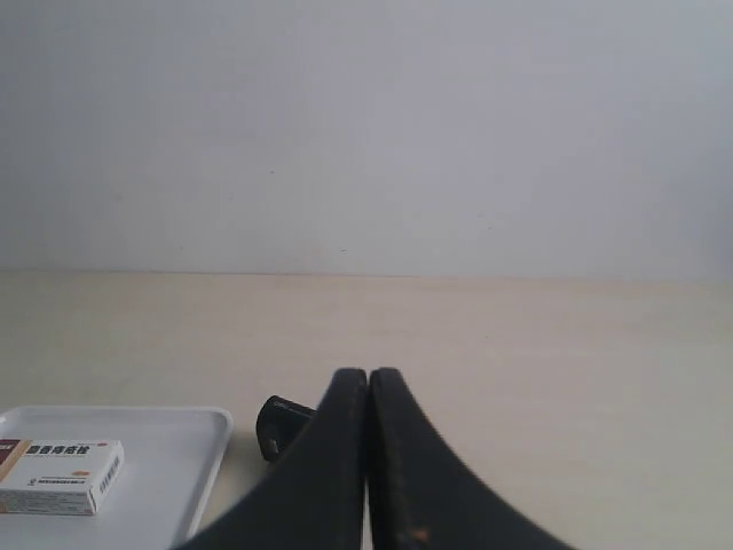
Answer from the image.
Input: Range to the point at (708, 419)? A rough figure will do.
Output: Approximately 57 cm
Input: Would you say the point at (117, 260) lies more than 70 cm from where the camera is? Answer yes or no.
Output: Yes
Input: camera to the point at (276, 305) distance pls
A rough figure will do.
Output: Approximately 78 cm
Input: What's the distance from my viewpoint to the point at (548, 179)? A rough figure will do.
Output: Approximately 75 cm
